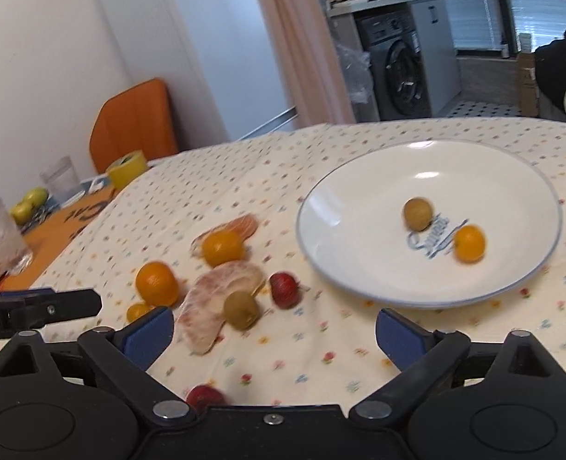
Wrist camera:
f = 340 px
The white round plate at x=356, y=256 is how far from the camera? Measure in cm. 26.1 cm.
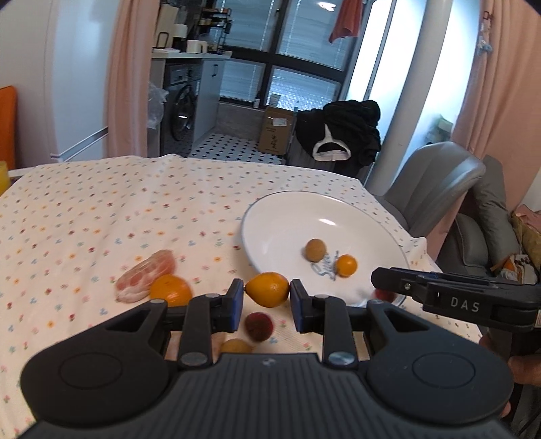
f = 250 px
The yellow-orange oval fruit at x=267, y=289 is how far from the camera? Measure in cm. 14.3 cm.
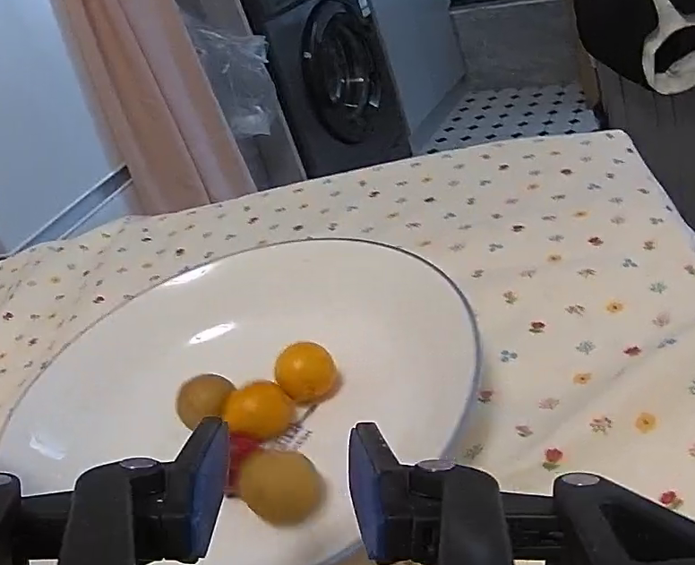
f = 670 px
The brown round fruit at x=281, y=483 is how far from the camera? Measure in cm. 22.3 cm.
